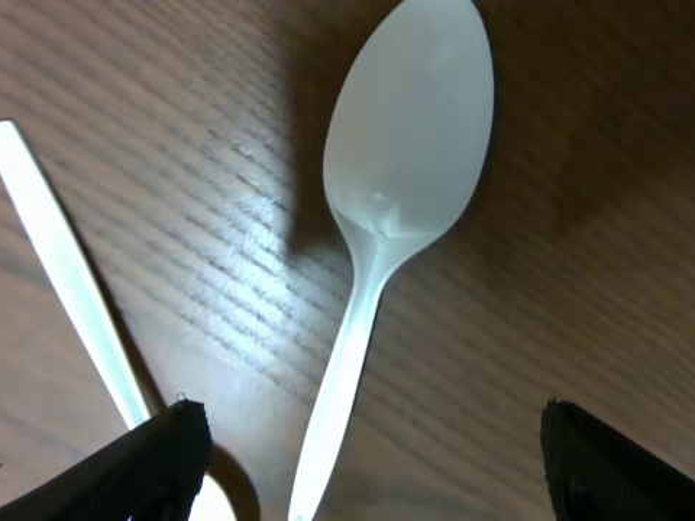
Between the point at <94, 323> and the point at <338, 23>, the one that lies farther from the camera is the point at <94, 323>.
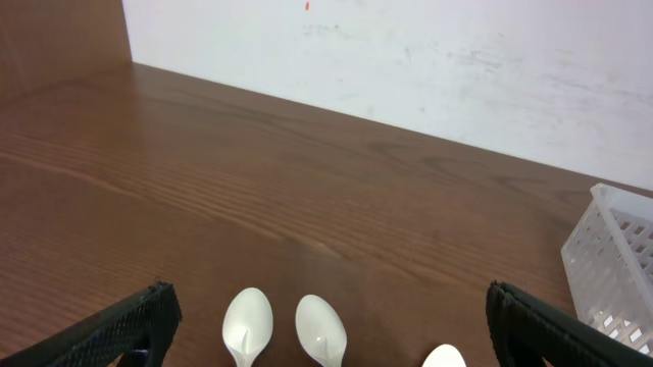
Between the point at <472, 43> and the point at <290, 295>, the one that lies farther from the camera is the point at <472, 43>.
